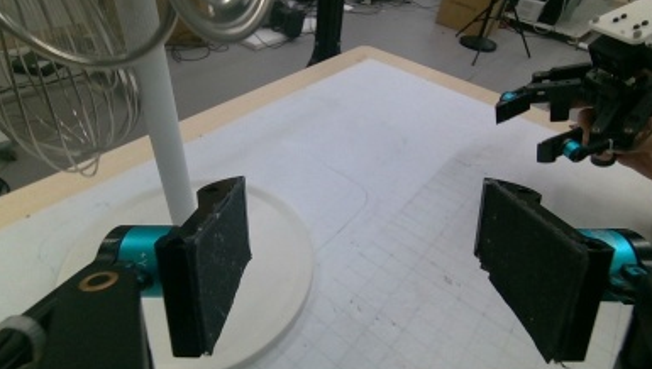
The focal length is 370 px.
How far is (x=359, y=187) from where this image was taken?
426 millimetres

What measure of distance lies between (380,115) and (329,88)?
0.10 meters

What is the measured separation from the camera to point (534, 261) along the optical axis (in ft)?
0.26

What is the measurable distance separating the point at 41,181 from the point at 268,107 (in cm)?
28.9

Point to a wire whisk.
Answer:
(44, 75)

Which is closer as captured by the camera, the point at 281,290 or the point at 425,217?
the point at 281,290

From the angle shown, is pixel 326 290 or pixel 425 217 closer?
pixel 326 290

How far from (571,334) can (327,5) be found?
1.50 metres

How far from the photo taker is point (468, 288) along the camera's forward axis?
33.4cm

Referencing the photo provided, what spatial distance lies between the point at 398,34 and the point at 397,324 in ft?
8.90

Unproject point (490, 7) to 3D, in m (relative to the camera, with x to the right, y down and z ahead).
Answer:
(1.149, -1.237, 2.546)

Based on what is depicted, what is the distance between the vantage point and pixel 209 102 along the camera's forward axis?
1.73 metres

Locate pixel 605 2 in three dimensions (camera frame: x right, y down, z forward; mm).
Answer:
(2687, -1750, 3495)

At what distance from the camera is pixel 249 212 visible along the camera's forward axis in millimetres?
367

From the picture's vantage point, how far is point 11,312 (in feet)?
0.92

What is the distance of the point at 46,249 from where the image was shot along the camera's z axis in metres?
0.33

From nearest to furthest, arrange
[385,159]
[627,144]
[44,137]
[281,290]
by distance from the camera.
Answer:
[281,290] < [627,144] < [385,159] < [44,137]

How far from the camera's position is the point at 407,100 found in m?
0.60
